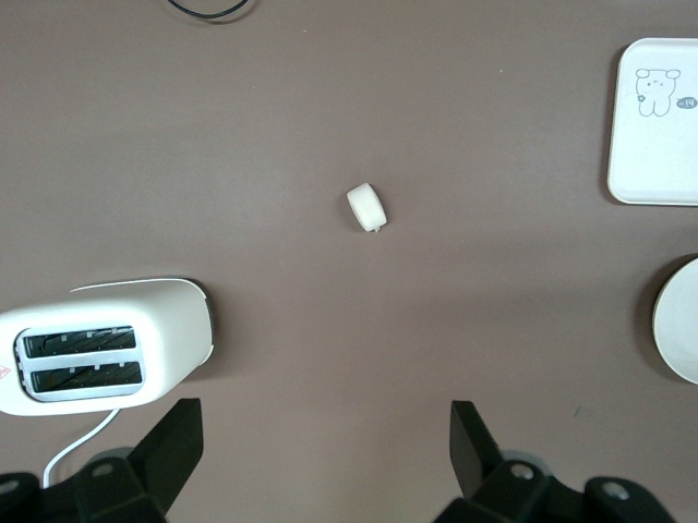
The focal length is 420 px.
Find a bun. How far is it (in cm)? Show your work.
Location: (368, 208)
Opposite edges: (357, 188), (377, 230)
Apparent span = √((377 − 357)² + (230 − 188)²) = 47 px
Actual span ≈ 6.3 cm
Depth = focal length × actual span ÷ apparent span = 420 × 6.3 ÷ 47 = 56.3 cm
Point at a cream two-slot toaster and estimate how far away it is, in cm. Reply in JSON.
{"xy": [104, 343], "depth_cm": 52.3}
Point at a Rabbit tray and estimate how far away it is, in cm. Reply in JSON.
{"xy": [660, 143], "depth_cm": 58.3}
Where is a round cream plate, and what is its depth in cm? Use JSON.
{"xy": [678, 332], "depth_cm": 60.3}
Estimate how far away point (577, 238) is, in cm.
60.2
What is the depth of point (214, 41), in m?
0.58
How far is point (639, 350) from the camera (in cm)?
61.7
